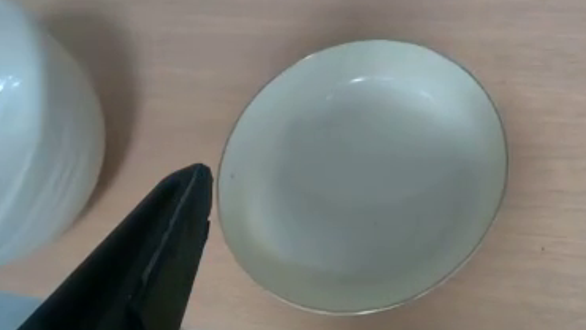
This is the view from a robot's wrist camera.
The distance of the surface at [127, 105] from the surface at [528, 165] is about 10 in.
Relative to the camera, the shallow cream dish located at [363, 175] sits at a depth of 11 in.
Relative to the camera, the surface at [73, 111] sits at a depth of 12 in.
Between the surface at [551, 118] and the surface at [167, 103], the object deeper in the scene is the surface at [167, 103].
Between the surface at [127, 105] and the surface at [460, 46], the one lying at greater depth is the surface at [127, 105].
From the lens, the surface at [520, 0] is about 11 in away.
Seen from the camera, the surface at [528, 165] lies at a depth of 10 in.
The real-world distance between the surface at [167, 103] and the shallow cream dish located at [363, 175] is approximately 6 in.
